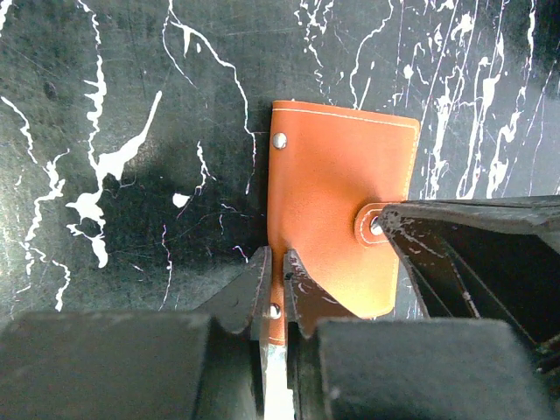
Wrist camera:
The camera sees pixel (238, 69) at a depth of 13.2 cm.
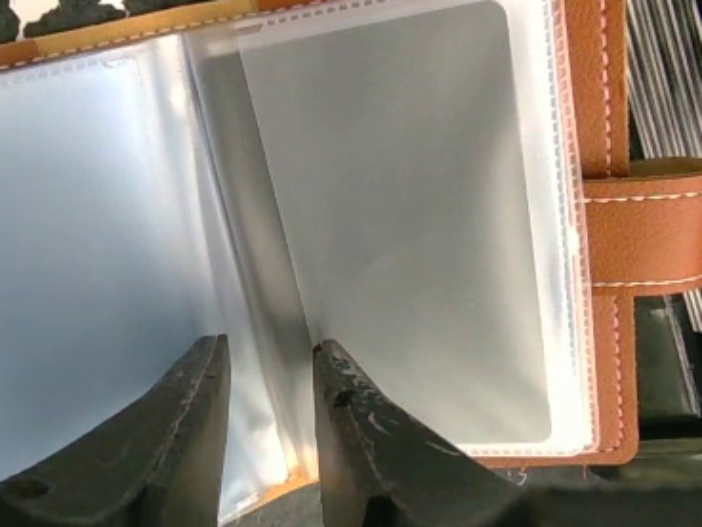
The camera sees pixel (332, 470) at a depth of 11.7 cm.
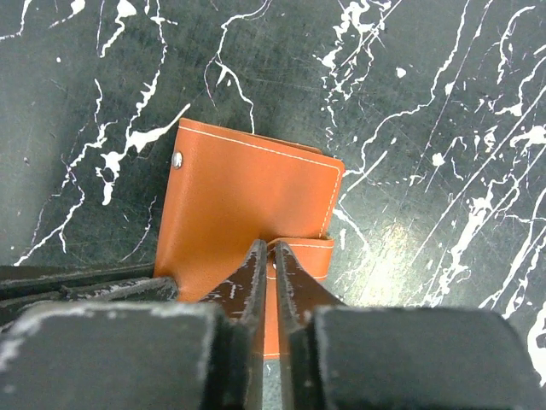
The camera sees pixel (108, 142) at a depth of 16.0 cm.
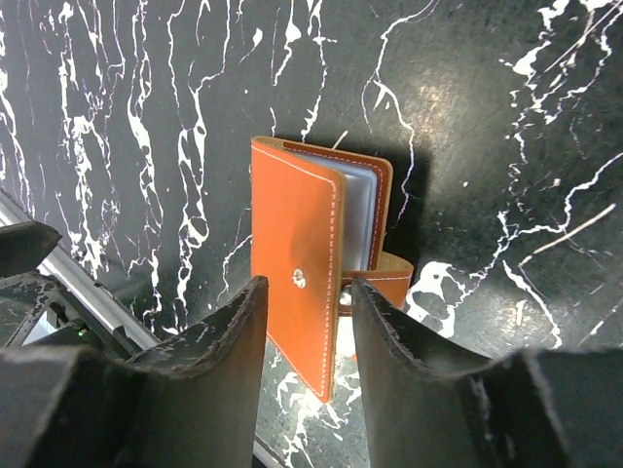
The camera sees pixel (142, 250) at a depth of 30.1 cm.
